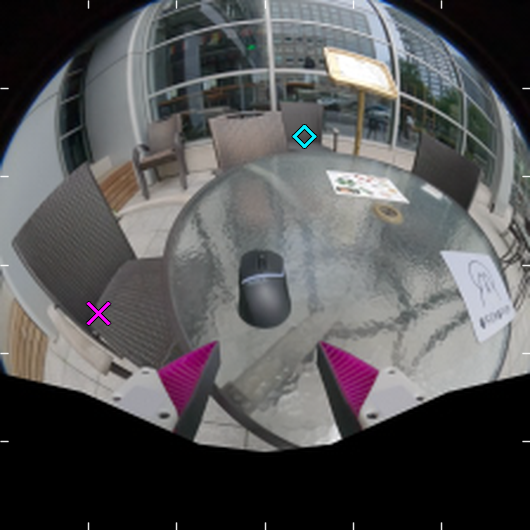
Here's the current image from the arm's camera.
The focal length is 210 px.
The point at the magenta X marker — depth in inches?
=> 25.6 in
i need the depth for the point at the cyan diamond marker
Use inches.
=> 83.0 in
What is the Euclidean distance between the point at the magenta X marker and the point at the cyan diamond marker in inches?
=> 101.1 in
